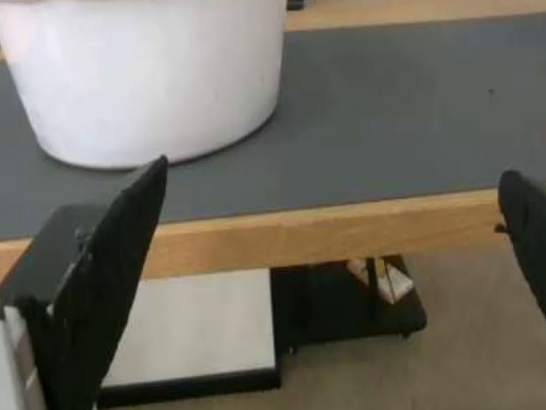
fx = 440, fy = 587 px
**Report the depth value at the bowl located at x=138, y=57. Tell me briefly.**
Depth: 267 mm.

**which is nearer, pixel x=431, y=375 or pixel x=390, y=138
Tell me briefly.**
Pixel x=390, y=138, I think.

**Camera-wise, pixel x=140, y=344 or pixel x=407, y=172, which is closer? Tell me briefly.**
Pixel x=407, y=172, it seems.

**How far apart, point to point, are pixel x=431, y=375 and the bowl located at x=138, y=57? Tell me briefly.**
About 1112 mm, straight-line.

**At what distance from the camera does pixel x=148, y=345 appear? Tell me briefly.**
It's about 1158 mm away.

